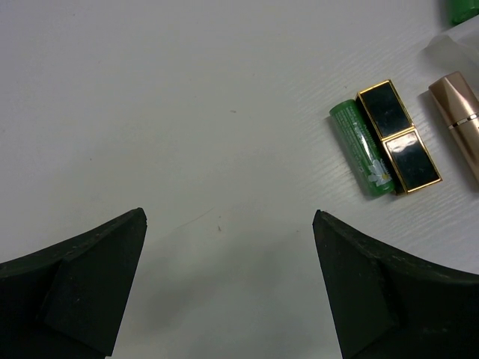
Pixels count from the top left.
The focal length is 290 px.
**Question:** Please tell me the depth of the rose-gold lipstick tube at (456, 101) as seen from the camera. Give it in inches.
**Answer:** 7 inches

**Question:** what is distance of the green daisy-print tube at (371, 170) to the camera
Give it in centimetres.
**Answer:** 19 centimetres

